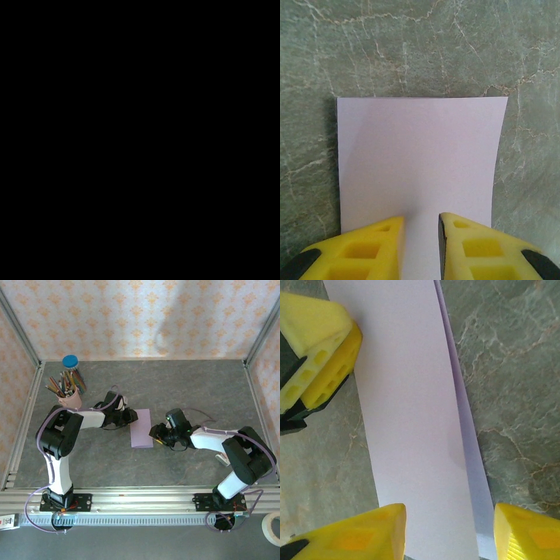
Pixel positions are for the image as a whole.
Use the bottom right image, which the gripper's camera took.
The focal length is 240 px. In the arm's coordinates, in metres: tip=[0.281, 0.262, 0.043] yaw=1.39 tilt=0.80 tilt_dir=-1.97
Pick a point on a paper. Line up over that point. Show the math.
Paper: pixel (411, 420)
Spot straight below the gripper: (490, 488)
Offset right in the image ≈ -0.056 m
Offset up in the image ≈ 0.022 m
Image right, in the arm's axes = (cos(yaw), sin(yaw)) = (cos(1.39), sin(1.39)) = (0.180, 0.984)
Image up, in the arm's axes = (-sin(yaw), cos(yaw)) = (-0.984, 0.180)
Move = offset right * image right + offset up * image up = -0.056 * (0.180, 0.984) + 0.022 * (-0.984, 0.180) = (-0.032, -0.051) m
Target = tip + move = (0.281, 0.262) + (-0.032, -0.051) = (0.249, 0.211) m
Length of the move = sqrt((-0.032)^2 + (-0.051)^2) = 0.060 m
Lined up already (within 0.02 m)? 0.060 >= 0.02, so no
